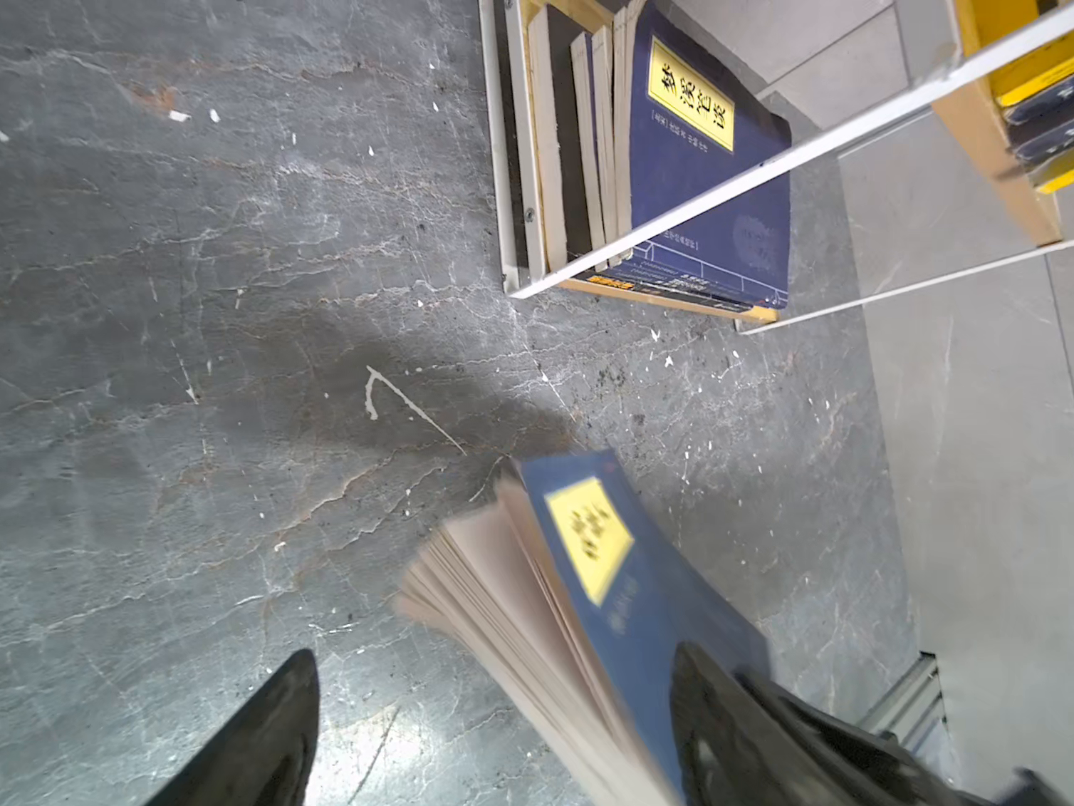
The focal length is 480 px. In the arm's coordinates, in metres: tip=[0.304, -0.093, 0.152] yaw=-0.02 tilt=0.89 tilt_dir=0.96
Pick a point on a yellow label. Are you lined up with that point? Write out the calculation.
Yellow label: at (676, 84)
Spot straight below the gripper: (309, 600)
Offset right in the picture ≈ 0.161 m
Offset up in the picture ≈ 0.262 m
Picture right, in the arm's axes = (cos(yaw), sin(yaw)) = (cos(-0.02), sin(-0.02)) = (1.000, -0.020)
Picture up, in the arm's axes = (-sin(yaw), cos(yaw)) = (0.020, 1.000)
Move = offset right · picture right + offset up · picture up = 0.161 · (1.000, -0.020) + 0.262 · (0.020, 1.000) = (0.166, 0.259) m
New position = tip + move = (0.304, -0.093) + (0.166, 0.259) = (0.470, 0.166) m
Distance to move = √(0.166² + 0.259²) = 0.308 m
Lined up (within 0.02 m)? 0.308 ≥ 0.02, so no
